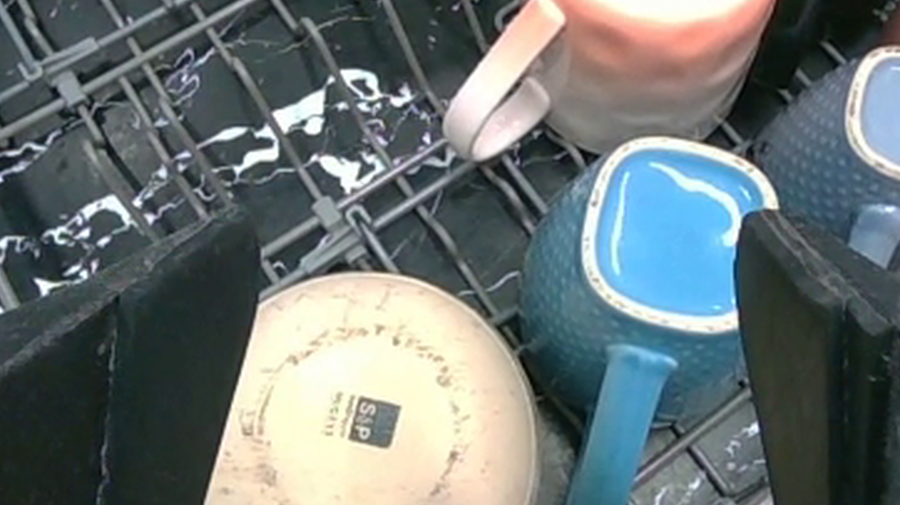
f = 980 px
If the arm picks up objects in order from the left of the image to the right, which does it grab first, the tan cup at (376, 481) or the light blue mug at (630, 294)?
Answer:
the tan cup
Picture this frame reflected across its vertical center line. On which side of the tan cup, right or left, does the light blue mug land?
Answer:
left
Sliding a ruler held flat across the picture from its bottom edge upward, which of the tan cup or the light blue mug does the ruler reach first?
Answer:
the tan cup
